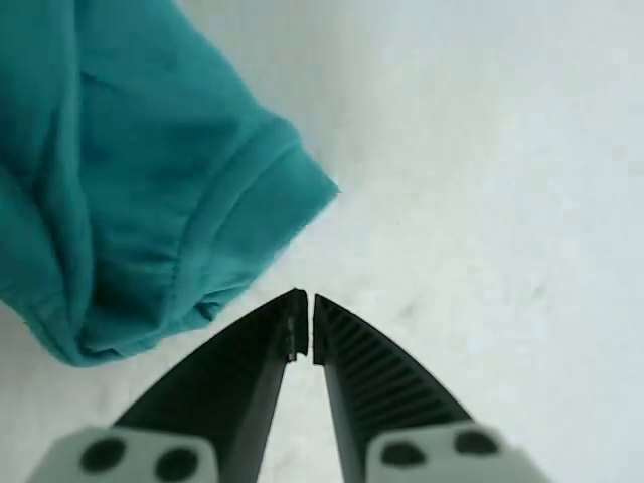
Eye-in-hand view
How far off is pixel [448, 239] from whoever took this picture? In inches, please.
approximately 6.0 in
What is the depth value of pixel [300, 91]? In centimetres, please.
approximately 13.5 cm
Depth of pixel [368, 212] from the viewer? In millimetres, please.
approximately 148 mm
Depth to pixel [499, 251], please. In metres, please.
approximately 0.154 m
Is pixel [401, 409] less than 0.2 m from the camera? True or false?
true
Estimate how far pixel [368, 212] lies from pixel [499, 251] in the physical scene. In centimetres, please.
approximately 4.7 cm
